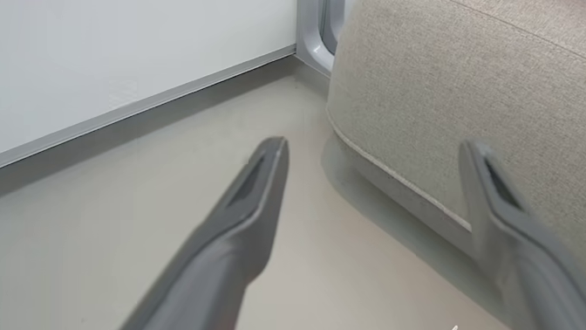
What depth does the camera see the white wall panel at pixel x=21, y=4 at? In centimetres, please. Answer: Roughly 46.8 cm.
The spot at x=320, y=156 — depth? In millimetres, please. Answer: About 684 mm.
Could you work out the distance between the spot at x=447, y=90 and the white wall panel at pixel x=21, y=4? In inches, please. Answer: Around 17.6 in, point to point.
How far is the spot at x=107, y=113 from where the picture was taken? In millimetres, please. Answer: It's about 614 mm away.
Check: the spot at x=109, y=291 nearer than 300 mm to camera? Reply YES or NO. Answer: NO
